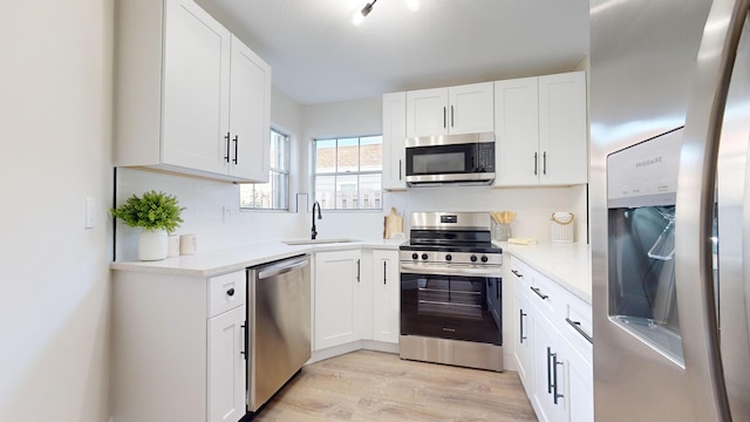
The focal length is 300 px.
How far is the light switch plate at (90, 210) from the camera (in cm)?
142.1
